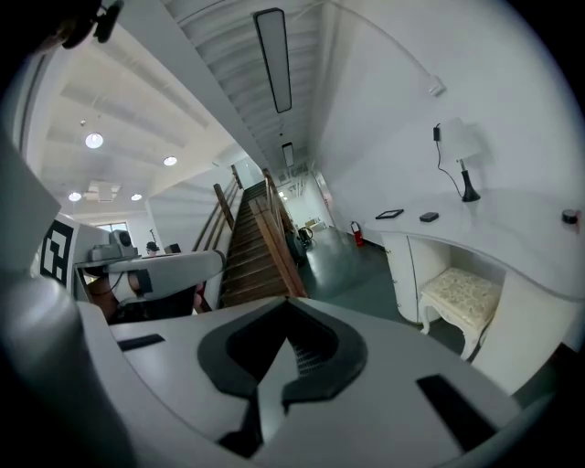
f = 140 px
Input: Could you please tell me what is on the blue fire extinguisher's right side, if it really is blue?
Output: The extinguisher is red, not blue.
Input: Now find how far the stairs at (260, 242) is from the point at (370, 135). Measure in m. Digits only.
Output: 2.43
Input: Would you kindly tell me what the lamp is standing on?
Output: The lamp is standing on the white desk.
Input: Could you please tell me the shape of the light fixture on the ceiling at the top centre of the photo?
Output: It is a long, narrow rectangle.
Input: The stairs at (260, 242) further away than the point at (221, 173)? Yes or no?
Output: no
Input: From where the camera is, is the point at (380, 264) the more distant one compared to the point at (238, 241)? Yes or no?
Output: no
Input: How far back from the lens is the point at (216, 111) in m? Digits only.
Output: 1.20
